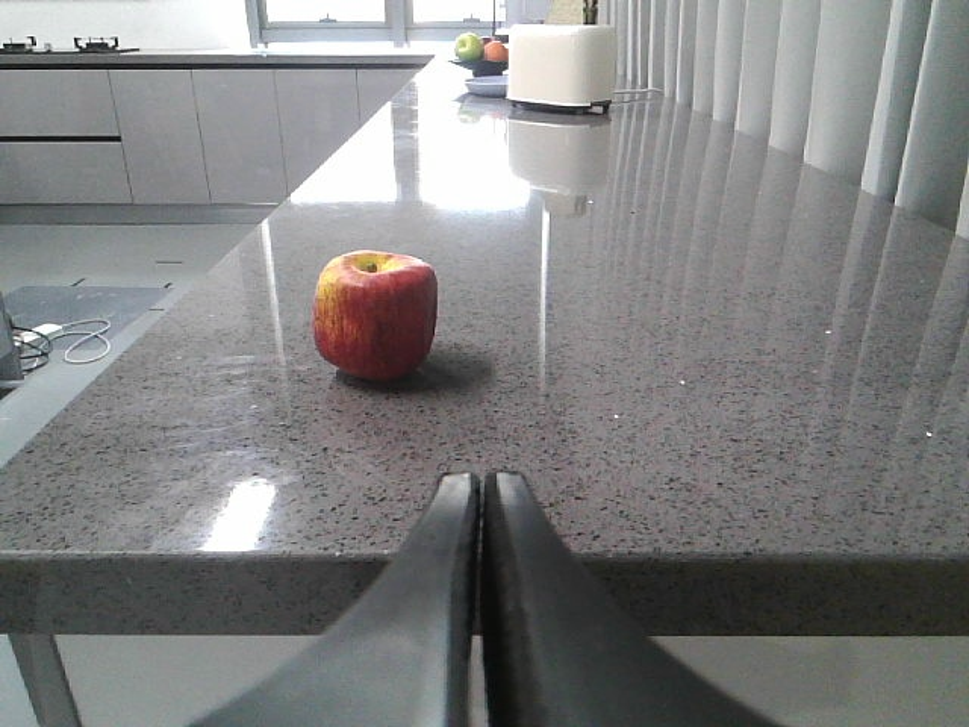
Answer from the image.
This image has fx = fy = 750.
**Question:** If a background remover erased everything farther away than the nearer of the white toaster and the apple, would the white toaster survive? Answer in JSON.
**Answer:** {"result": "no"}

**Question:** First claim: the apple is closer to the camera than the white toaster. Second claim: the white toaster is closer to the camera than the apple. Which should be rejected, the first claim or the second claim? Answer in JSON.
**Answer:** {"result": "the second claim"}

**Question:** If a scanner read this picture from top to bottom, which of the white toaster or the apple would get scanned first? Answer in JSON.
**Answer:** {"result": "the white toaster"}

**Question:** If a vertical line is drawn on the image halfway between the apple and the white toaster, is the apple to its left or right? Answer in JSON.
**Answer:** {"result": "left"}

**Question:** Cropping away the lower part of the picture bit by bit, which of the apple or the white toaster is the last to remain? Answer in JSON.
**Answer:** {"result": "the white toaster"}

